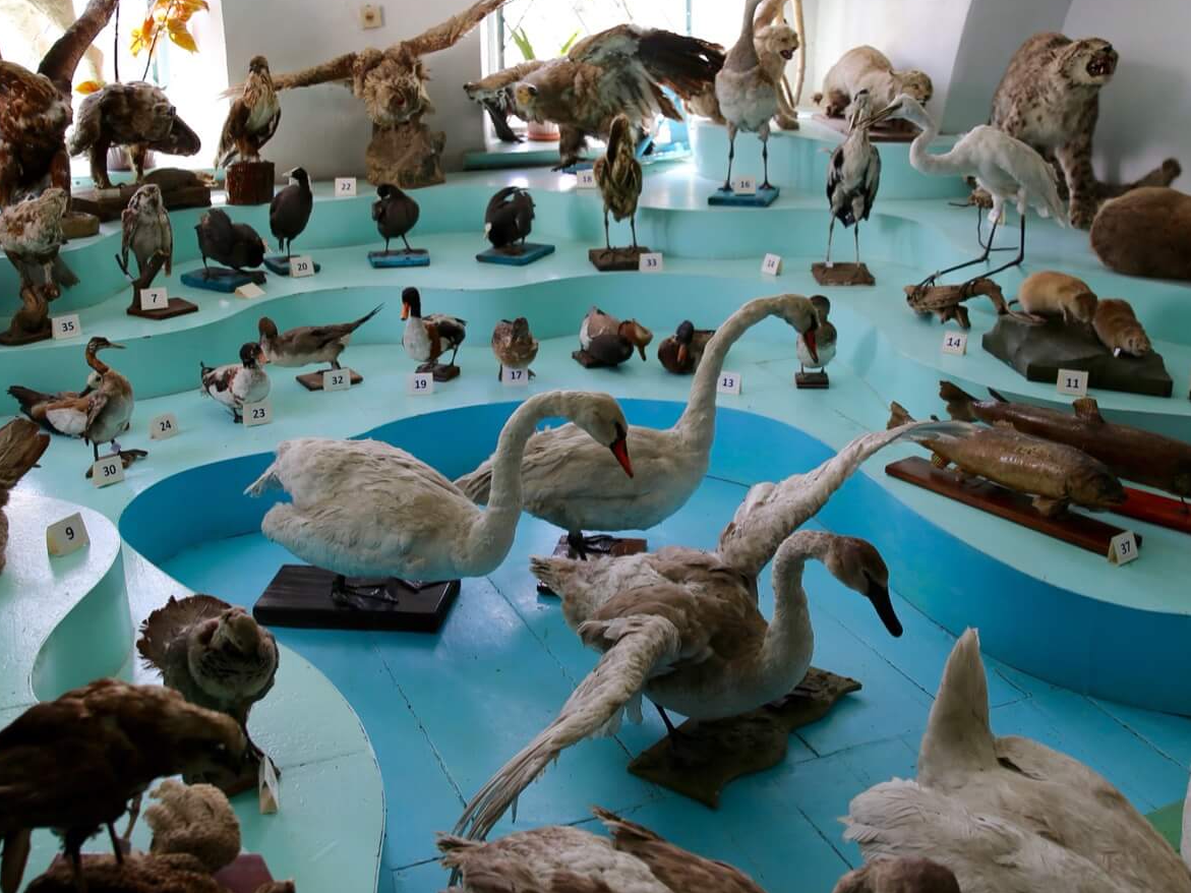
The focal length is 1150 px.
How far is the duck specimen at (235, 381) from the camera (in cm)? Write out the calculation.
Edges: (200, 387), (261, 354)
True size ≈ 26.8 cm
Size in pixels = √((261 - 200)² + (387 - 354)²) = 69 px
Depth = focal length · true size / size in pixels = 1150 · 26.8 / 69 = 446.7 cm
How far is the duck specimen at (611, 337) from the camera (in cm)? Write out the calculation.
Edges: (579, 337), (652, 337)
True size ≈ 32.6 cm
Size in pixels = 652 - 579 = 73 px
Depth = focal length · true size / size in pixels = 1150 · 32.6 / 73 = 513.6 cm
